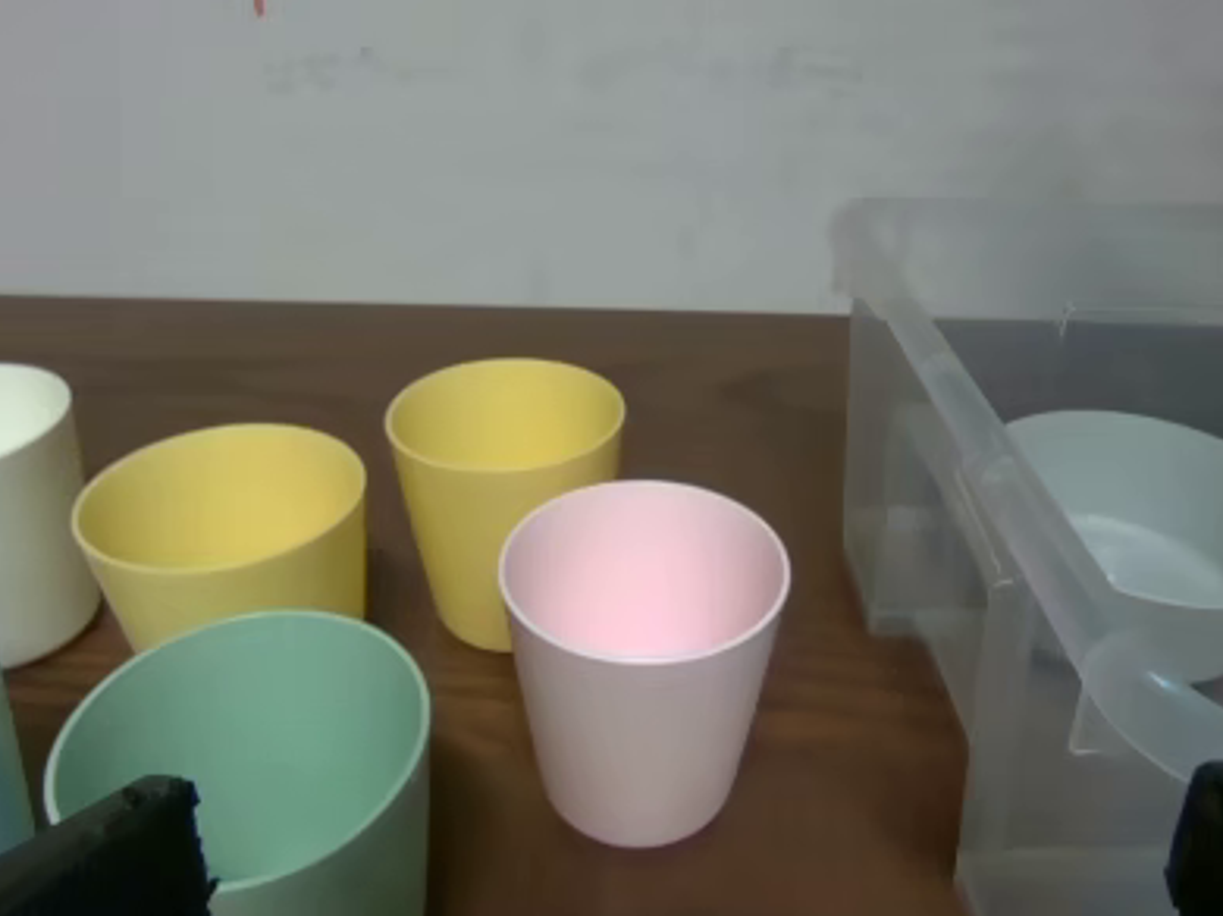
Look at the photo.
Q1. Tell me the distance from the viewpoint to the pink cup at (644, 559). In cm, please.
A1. 30.4 centimetres.

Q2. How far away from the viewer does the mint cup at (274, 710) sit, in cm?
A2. 25.3 centimetres.

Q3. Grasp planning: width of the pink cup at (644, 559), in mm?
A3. 64 millimetres.

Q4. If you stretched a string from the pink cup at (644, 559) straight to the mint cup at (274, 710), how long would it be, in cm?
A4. 10.9 centimetres.

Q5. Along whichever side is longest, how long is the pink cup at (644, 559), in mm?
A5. 99 millimetres.

